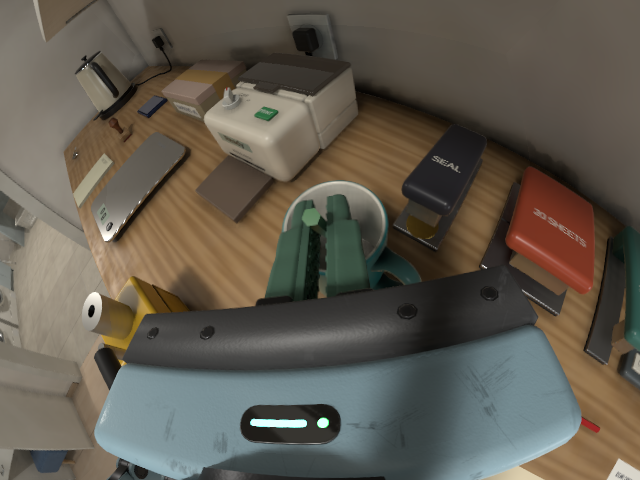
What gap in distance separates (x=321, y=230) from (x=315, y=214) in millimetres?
19

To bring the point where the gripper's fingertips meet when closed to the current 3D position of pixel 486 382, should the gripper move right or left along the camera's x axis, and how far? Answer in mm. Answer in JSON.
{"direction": "right", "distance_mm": 28}

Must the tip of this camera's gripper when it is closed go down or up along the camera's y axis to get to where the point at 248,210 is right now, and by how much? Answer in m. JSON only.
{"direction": "up", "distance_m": 0.022}

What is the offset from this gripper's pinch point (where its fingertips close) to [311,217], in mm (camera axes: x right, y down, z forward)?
(-5, 6, -45)

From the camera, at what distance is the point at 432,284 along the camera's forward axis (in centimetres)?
6.2

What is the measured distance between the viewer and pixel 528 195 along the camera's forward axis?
0.689 ft

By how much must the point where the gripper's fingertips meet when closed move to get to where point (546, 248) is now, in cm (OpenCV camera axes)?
(18.8, 2.2, 2.3)

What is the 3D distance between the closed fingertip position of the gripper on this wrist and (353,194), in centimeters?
7.8

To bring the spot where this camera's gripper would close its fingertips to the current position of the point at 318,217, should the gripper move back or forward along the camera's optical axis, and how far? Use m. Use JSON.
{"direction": "back", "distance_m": 0.046}

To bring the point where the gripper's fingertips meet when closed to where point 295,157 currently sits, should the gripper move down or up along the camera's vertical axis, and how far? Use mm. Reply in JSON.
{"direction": "up", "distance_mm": 85}

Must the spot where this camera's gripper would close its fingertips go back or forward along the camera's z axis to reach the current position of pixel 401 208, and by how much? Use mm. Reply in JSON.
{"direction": "forward", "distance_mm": 149}

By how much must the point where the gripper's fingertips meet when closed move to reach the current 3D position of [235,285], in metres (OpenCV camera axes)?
(-0.099, 0.067, 0.149)

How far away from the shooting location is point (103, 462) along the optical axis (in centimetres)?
90.6

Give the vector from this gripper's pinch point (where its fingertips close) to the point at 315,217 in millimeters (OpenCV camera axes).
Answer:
(-4, 6, -46)

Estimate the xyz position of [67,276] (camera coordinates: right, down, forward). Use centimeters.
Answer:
(-217.8, 31.5, 163.6)

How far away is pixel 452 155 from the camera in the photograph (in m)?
0.24

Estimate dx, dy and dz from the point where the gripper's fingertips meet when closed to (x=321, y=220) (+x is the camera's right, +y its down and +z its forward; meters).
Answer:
(-0.001, 0.007, -0.041)

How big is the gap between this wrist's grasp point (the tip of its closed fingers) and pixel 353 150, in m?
0.23
